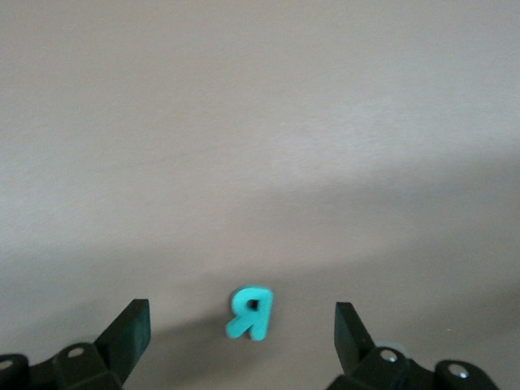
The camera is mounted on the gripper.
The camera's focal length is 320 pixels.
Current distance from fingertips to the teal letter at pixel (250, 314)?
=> 4.4 cm
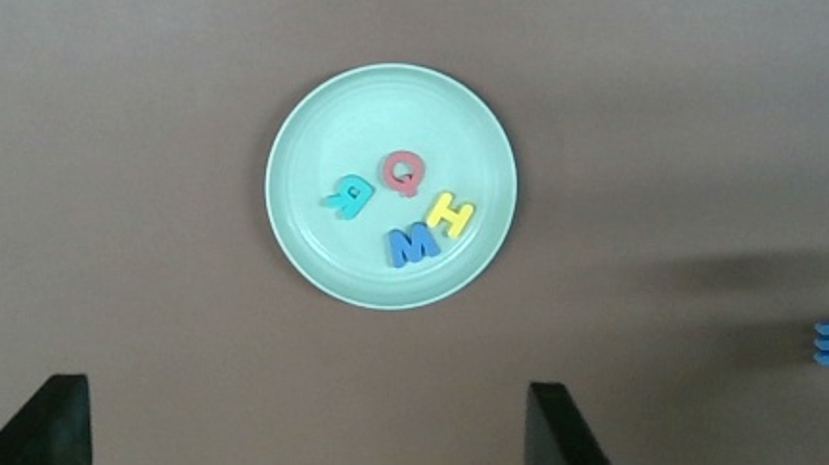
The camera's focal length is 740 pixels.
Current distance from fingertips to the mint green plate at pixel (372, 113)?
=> 44.5 cm
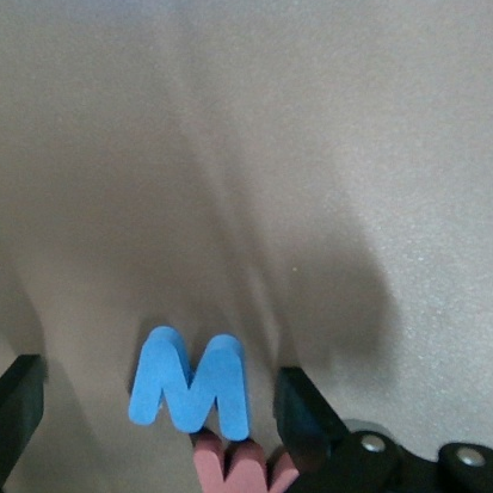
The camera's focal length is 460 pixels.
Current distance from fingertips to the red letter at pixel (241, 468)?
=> 3.8 cm
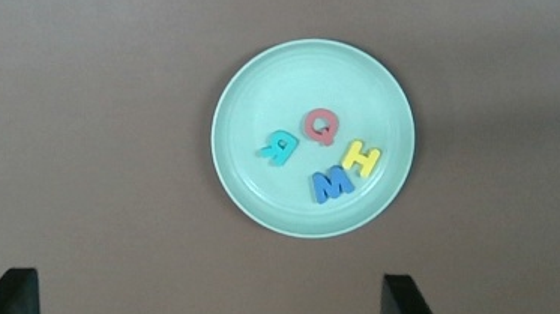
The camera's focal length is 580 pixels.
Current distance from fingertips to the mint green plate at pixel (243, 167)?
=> 43.2 cm
